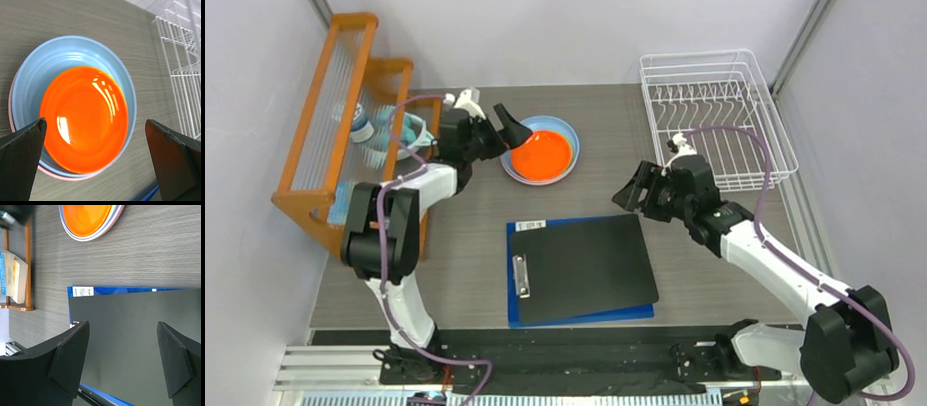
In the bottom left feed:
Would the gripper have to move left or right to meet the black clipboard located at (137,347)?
right
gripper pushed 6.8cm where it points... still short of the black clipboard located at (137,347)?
nope
